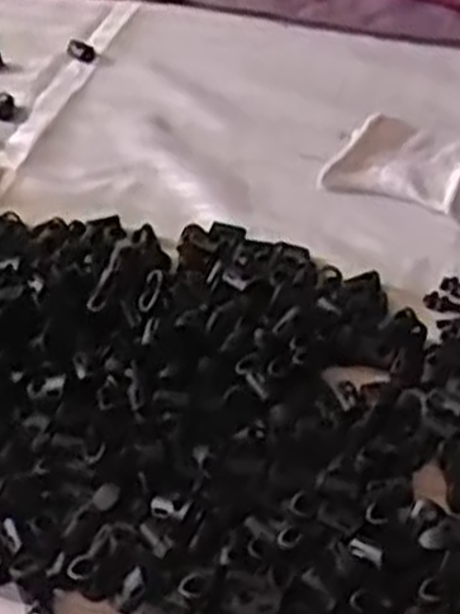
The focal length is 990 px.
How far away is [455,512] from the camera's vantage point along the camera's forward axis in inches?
16.05

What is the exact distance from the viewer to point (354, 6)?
70.4 centimetres

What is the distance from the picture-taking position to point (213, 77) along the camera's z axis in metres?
0.677

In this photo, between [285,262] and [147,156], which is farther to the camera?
[147,156]

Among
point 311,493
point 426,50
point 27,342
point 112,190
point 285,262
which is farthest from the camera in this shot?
point 426,50

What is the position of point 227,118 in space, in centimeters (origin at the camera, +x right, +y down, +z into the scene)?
(-0.1, -12.1, 64.6)

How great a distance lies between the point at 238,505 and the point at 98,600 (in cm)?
7.2

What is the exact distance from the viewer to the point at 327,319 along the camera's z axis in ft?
1.587

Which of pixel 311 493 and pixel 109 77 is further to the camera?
pixel 109 77

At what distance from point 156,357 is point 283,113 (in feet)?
0.798

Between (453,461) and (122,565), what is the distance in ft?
0.481

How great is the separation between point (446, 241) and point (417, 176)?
5.1 cm

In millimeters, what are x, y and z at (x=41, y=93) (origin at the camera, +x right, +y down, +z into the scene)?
(-124, -141, 671)

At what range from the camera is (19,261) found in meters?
0.510

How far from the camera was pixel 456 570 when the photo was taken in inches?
15.09

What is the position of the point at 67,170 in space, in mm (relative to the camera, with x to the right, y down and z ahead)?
(-98, -83, 615)

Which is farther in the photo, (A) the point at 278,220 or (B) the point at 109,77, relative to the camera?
(B) the point at 109,77

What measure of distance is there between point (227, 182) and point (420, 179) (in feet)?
0.370

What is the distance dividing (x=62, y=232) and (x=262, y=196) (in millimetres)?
119

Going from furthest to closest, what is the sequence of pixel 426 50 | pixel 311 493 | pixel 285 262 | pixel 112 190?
pixel 426 50, pixel 112 190, pixel 285 262, pixel 311 493

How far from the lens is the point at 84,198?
0.590 m

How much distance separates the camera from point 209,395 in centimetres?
45.4

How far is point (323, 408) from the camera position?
0.451 meters
